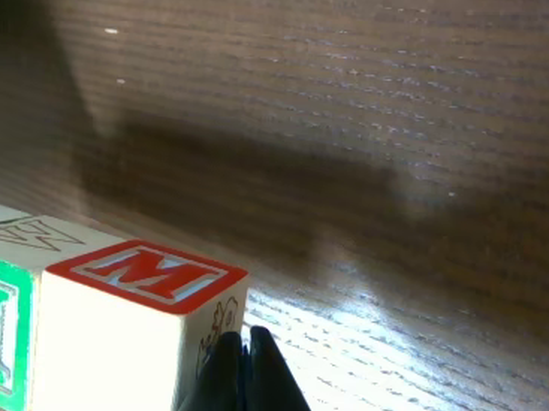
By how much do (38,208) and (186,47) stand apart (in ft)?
0.273

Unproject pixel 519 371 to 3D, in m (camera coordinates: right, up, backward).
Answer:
(0.054, -0.037, -0.113)

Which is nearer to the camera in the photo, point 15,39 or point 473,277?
point 473,277

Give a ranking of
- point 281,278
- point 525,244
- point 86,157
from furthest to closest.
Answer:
point 86,157 > point 281,278 > point 525,244

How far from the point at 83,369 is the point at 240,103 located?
8.2 centimetres

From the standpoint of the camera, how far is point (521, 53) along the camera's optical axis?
0.359 ft

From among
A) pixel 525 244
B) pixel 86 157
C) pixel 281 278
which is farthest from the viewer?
pixel 86 157

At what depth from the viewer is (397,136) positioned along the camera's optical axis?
0.121 metres

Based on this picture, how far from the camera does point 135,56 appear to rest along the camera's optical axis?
15.2 cm

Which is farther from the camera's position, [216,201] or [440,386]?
[216,201]

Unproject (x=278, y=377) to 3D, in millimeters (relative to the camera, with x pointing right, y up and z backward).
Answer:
(0, -25, -73)

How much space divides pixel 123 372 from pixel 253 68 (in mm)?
88

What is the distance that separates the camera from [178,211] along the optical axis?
0.147 meters

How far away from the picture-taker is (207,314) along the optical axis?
0.289 feet

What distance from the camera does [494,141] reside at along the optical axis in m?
0.113

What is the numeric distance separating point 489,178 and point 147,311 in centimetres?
8.0

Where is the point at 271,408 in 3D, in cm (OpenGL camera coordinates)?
(-0.1, -2.6, -6.4)

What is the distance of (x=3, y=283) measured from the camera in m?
0.090

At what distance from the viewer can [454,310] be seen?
0.117 m

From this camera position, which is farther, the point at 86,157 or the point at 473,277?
the point at 86,157

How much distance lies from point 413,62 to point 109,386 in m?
0.097

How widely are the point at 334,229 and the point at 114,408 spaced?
0.225 ft

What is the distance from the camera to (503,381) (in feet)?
0.374
